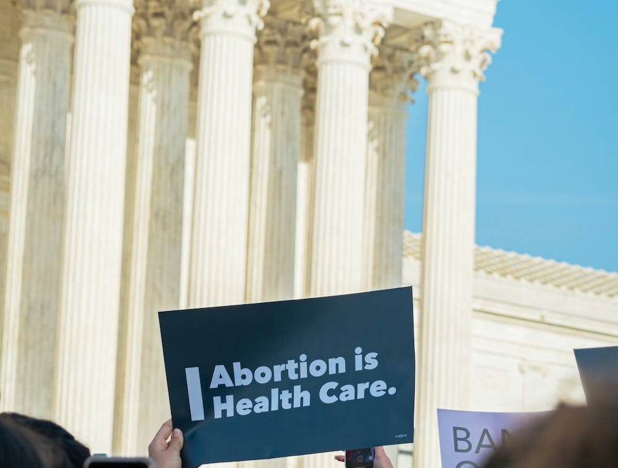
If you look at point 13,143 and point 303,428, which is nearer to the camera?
point 303,428

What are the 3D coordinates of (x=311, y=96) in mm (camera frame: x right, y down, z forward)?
(106, -6763, 68125)

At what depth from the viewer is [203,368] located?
14.5 metres

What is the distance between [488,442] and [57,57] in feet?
124

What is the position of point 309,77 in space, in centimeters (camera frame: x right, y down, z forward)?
(2, -762, 6738)

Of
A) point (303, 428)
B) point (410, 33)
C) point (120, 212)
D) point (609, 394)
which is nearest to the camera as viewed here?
point (609, 394)

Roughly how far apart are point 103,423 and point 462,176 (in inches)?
759

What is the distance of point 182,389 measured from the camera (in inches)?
564

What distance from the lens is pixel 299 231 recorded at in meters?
67.6

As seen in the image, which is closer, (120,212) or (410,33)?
(120,212)

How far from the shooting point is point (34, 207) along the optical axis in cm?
5344

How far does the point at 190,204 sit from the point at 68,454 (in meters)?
60.3

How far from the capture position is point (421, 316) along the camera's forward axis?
57938 mm

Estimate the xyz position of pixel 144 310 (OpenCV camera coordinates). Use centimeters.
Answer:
(-686, 318, 5769)

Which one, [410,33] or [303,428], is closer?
[303,428]

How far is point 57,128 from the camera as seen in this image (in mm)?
54031

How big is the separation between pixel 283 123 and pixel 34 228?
14.0m

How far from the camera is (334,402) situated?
1533 centimetres

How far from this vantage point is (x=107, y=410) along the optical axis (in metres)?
48.7

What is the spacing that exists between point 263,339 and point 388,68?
52146 millimetres

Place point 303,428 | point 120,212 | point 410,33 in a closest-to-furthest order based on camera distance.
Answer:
1. point 303,428
2. point 120,212
3. point 410,33

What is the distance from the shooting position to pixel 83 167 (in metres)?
49.3

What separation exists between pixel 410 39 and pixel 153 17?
11.6 metres
